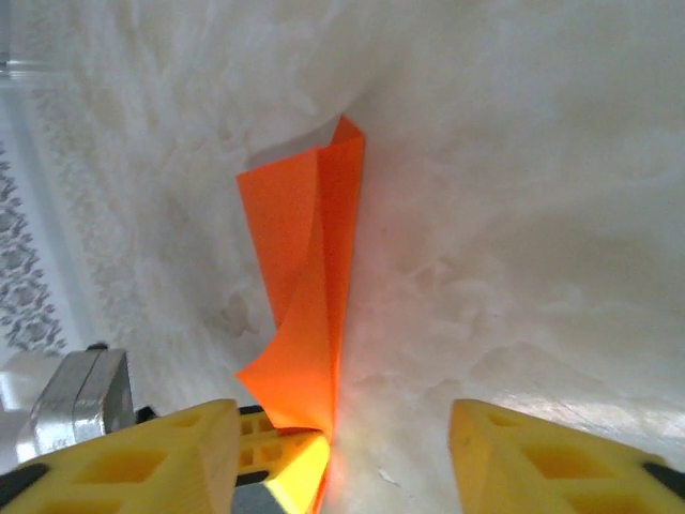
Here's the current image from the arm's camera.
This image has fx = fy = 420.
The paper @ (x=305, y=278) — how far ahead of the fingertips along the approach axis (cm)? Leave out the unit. 9
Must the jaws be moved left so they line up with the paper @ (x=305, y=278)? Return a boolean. true
